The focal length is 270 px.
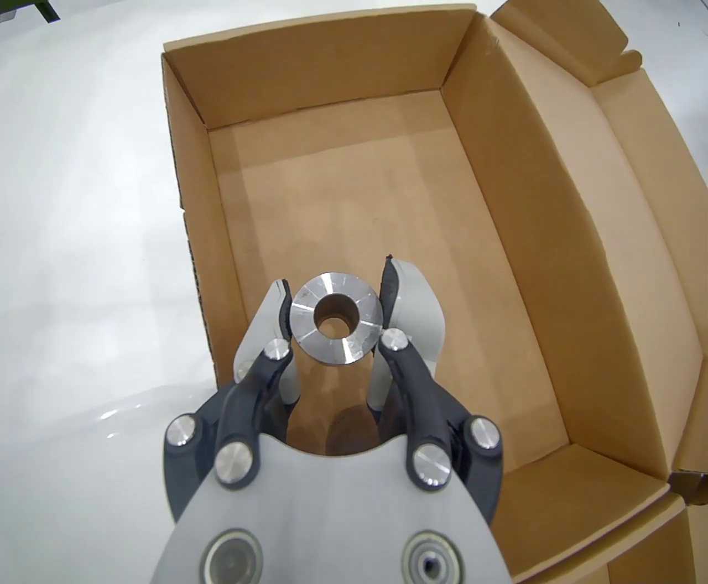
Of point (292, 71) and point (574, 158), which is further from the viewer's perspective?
point (292, 71)

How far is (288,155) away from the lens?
0.668 feet

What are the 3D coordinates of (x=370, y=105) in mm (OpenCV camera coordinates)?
(19, -145, 217)

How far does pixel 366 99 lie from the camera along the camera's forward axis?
0.218 metres

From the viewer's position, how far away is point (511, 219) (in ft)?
0.623

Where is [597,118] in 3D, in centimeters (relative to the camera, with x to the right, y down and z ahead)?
(24.2, -15.6, 23.3)

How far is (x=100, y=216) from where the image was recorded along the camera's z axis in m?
0.191

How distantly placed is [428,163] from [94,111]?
283 millimetres

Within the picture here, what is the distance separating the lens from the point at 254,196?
0.643ft

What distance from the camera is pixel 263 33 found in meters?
0.149

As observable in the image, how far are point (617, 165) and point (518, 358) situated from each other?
20.1cm

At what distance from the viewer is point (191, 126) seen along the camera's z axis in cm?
16.7

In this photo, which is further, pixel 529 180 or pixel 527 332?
pixel 527 332

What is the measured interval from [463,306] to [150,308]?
223 millimetres

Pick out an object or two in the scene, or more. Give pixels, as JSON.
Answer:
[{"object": "metal ring", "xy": [357, 330]}]

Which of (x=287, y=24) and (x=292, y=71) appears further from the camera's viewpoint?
(x=292, y=71)

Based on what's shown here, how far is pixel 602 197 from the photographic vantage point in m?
0.160
